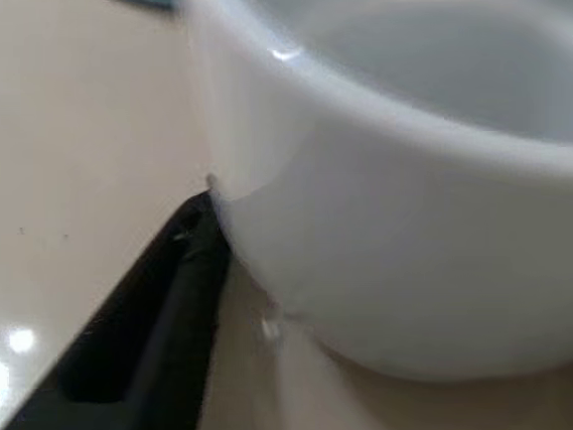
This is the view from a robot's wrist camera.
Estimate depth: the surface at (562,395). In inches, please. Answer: 4.8
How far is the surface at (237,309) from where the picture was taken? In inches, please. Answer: 5.3
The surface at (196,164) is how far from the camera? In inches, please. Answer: 6.2
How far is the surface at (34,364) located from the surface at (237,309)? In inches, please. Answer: 1.5
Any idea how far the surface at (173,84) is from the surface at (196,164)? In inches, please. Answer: 1.1
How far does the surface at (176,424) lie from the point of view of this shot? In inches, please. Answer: 3.5
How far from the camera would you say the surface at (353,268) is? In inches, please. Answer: 3.3
